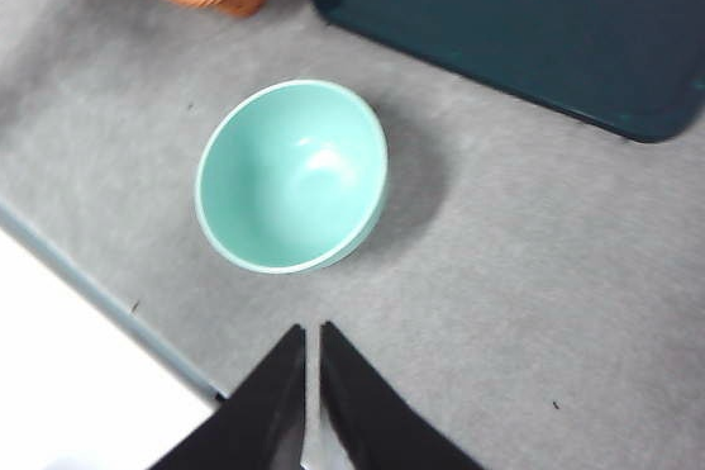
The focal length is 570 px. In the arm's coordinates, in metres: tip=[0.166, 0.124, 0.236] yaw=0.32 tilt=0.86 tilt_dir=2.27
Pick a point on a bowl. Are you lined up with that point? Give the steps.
Bowl: pixel (293, 176)
Spot straight below the gripper: (467, 411)
Gap right in the image: about -0.098 m
Gap up in the image: about 0.148 m
Image right, in the arm's axes = (cos(yaw), sin(yaw)) = (cos(0.32), sin(0.32)) = (0.949, 0.315)
Image up, in the arm's axes = (-sin(yaw), cos(yaw)) = (-0.315, 0.949)
Move = gap right * image right + gap up * image up = -0.098 * (0.949, 0.315) + 0.148 * (-0.315, 0.949) = (-0.140, 0.110) m
Goal = tip + move = (0.166, 0.124) + (-0.140, 0.110) = (0.026, 0.234) m
Distance to move = sqrt((-0.140)^2 + 0.110^2) = 0.178 m
Lined up (within 0.02 m)? 0.178 >= 0.02, so no
